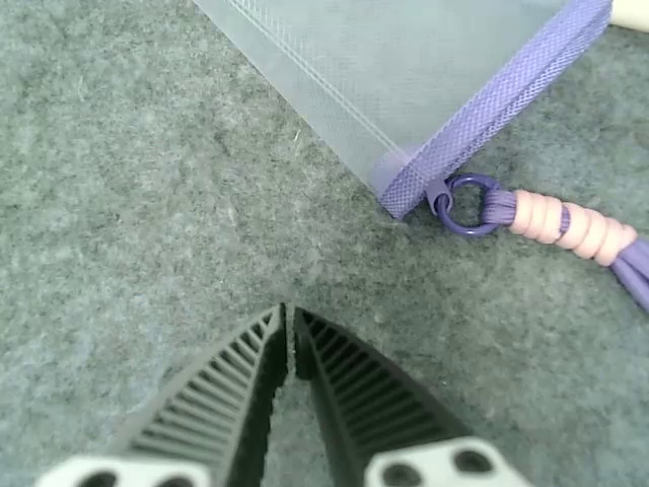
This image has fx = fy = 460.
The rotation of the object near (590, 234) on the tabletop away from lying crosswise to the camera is 20 deg.
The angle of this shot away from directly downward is 15 deg.
